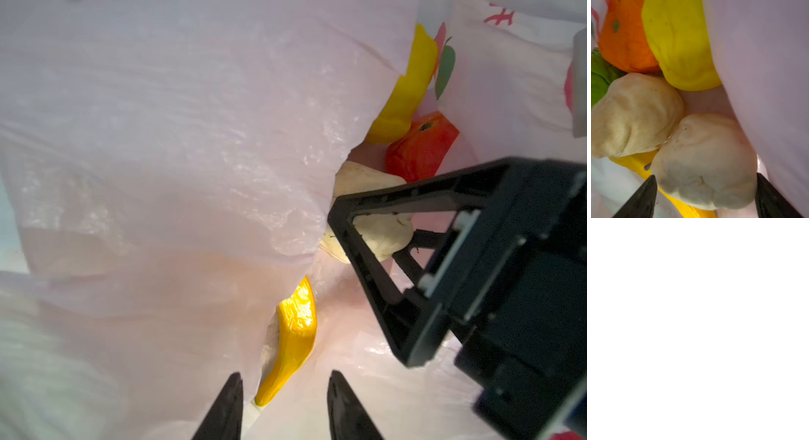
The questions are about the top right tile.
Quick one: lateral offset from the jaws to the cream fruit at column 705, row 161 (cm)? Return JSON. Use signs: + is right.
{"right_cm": 0.3}
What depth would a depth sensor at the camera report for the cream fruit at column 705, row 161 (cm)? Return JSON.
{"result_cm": 8.2}
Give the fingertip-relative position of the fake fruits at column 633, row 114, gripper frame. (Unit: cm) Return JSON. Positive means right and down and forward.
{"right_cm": -4.8, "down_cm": -3.8, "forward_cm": 2.1}
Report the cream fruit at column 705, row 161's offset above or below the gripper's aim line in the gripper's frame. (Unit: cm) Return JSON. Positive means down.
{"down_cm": -2.1}
